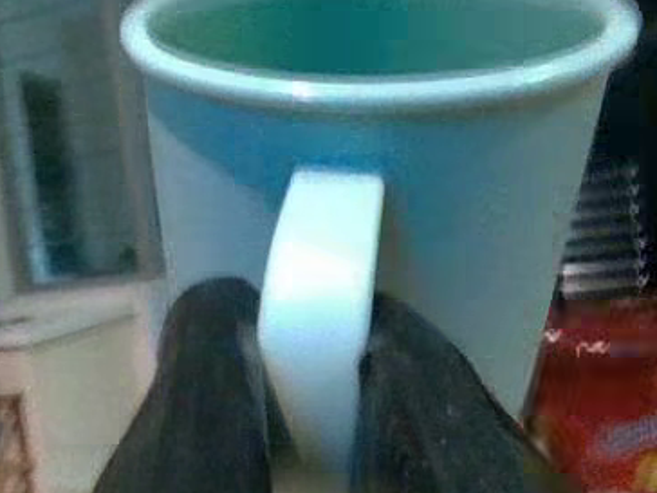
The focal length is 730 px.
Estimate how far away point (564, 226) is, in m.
0.117
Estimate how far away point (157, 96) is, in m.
0.106
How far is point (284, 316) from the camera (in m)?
0.078
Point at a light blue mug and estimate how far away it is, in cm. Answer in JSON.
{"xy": [372, 121], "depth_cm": 8.8}
